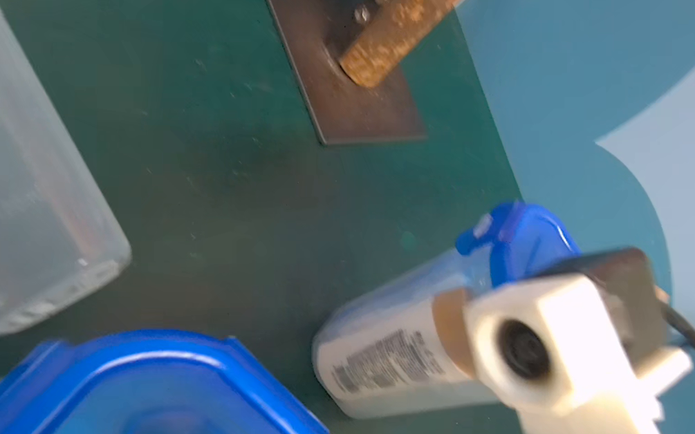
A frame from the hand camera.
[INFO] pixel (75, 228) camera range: 15 centimeters.
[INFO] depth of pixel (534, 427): 14 centimeters.
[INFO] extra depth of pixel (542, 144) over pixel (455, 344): 37 centimeters.
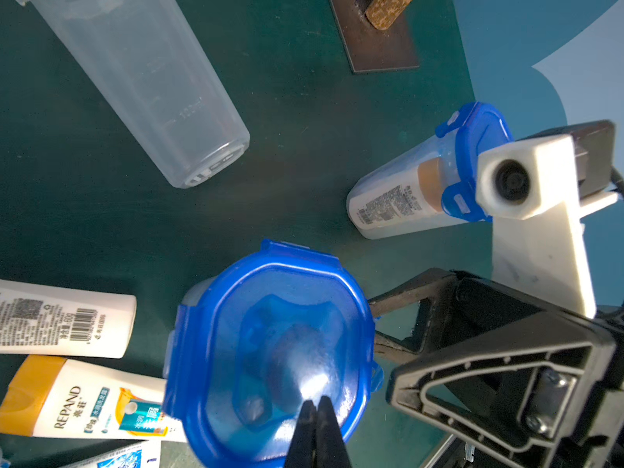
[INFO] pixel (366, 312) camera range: 12 centimeters.
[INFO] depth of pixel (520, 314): 12 centimeters.
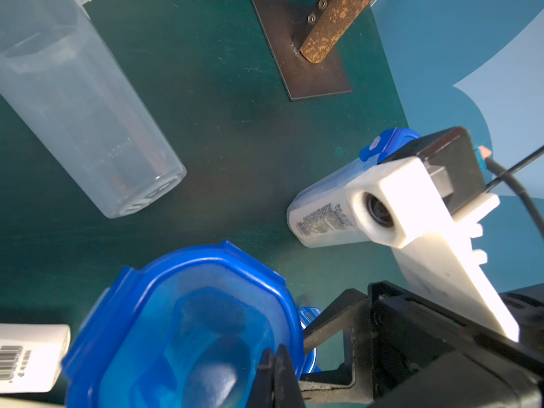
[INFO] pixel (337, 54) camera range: 39 centimeters.
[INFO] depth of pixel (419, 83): 47 centimeters.
